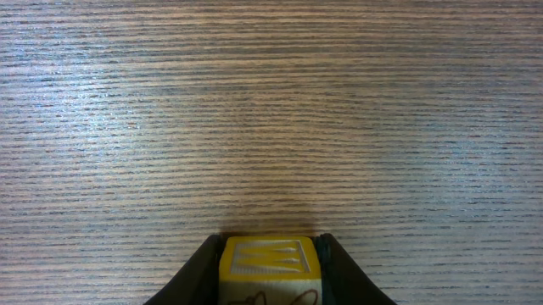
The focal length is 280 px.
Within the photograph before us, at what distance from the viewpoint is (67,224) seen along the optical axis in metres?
0.098

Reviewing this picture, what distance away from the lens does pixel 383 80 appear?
96 millimetres

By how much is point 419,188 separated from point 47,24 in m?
0.141

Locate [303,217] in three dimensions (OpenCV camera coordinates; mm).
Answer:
(11, 23, 100)

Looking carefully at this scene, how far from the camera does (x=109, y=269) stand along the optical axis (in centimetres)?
10.0

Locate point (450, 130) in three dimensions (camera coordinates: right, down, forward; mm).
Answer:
(65, -8, 99)

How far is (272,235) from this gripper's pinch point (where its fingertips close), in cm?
0.7

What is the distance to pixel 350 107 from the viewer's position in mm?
97

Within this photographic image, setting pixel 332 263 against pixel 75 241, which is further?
pixel 75 241

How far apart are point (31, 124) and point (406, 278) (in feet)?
0.480

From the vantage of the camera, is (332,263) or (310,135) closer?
(332,263)

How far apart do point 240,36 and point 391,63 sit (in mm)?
53

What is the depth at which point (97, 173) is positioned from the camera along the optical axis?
9.6 cm

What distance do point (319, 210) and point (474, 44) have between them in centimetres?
8.0

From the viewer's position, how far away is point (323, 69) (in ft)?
0.313

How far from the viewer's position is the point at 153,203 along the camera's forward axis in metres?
0.098

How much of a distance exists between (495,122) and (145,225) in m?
0.132

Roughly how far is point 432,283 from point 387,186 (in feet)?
0.139

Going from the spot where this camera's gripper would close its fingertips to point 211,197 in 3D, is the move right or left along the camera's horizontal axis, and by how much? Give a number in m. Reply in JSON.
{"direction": "left", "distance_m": 0.021}

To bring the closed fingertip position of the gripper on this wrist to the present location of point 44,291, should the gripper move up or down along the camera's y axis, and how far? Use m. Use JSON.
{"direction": "down", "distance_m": 0.017}

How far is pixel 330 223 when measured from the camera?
0.330 feet

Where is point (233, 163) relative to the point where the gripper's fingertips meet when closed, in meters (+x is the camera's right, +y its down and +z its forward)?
(-0.012, -0.030, 0.002)

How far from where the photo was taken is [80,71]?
3.66 inches

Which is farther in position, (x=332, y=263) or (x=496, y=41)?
(x=496, y=41)

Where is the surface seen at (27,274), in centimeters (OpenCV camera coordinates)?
(-8.9, 4.4, 9.9)
